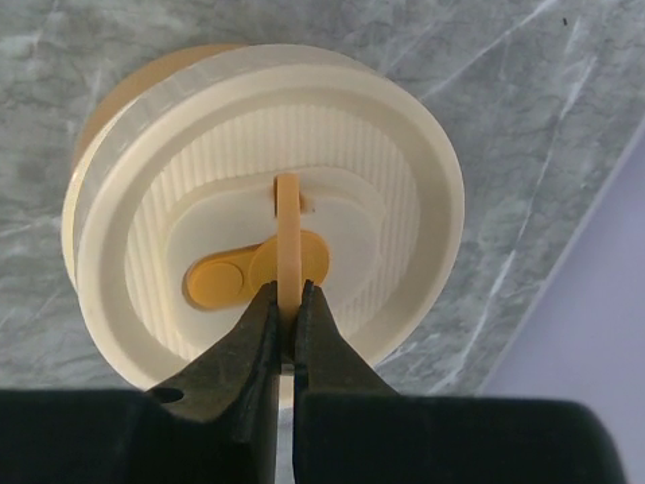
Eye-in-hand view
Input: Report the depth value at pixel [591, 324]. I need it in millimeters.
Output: 360 millimeters.
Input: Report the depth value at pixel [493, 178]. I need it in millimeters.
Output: 273 millimeters.
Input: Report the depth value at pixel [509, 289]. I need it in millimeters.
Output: 325 millimeters.
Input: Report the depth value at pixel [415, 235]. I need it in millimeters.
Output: 169 millimeters.
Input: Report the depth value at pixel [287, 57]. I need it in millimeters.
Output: 128 millimeters.
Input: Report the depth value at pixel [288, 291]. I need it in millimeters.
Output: 130 millimeters.
